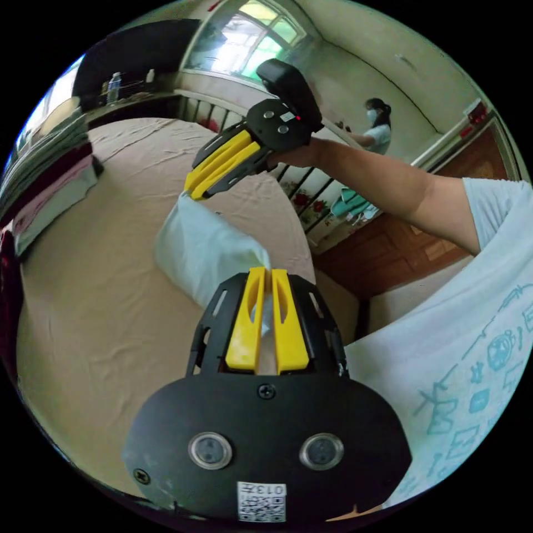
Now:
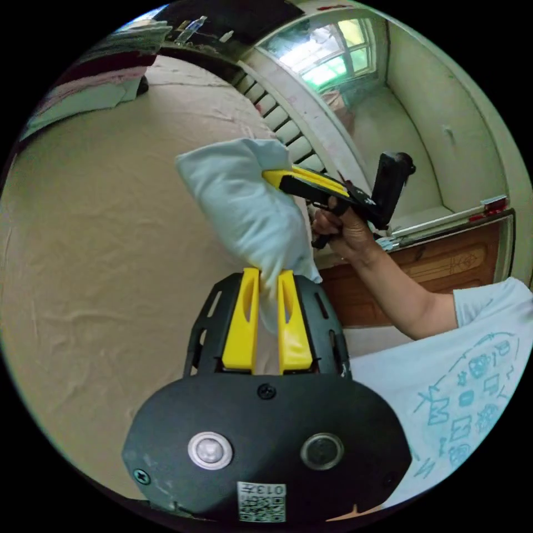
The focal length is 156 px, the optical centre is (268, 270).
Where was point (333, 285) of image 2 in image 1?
[357, 252]
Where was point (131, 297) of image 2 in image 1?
[149, 325]
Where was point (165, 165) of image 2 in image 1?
[142, 223]
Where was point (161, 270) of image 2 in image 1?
[165, 300]
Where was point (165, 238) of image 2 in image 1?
[160, 276]
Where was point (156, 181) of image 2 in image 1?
[140, 239]
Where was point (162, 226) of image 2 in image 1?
[155, 268]
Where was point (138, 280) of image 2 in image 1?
[151, 312]
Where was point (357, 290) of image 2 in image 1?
[385, 249]
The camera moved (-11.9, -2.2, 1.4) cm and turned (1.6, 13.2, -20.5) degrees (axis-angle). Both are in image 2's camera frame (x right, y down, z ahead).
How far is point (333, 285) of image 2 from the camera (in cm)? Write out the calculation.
Match in image 1: (357, 252)
Lens distortion: too large to triangulate
Depth ~ 162.4 cm
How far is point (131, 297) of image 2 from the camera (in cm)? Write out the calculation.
Match in image 1: (149, 325)
Lens distortion: too large to triangulate
Depth ~ 16.9 cm
